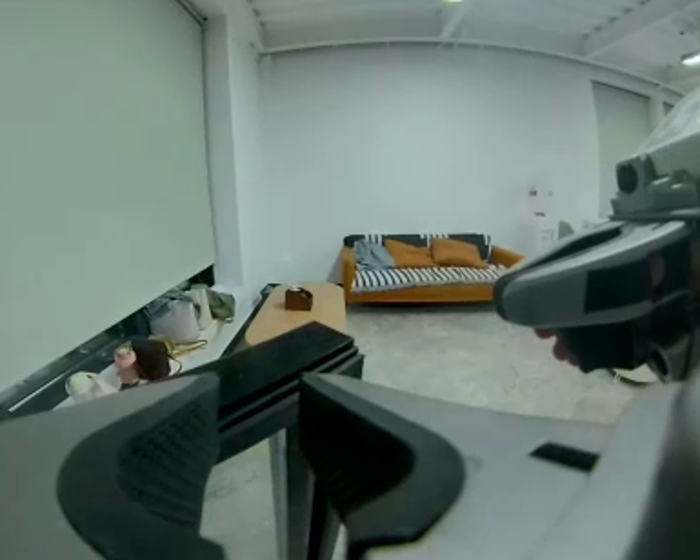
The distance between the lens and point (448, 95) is 2.818 metres.
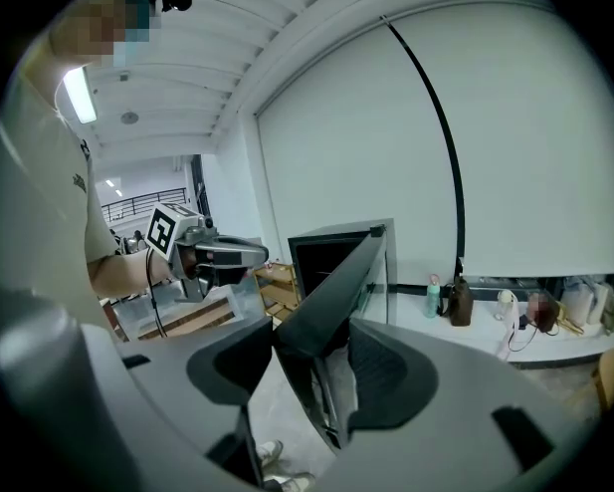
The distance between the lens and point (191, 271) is 0.216 metres.
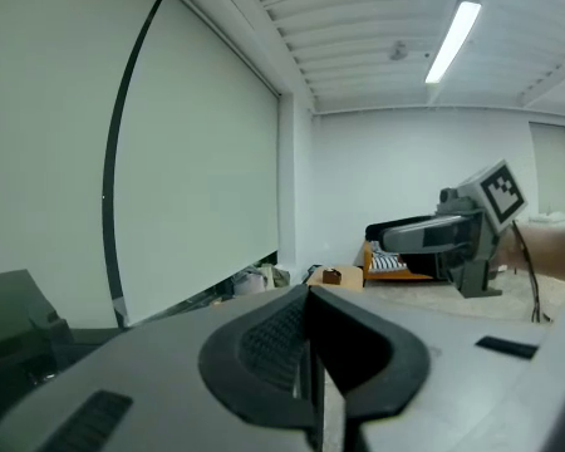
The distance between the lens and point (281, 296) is 0.105 metres.
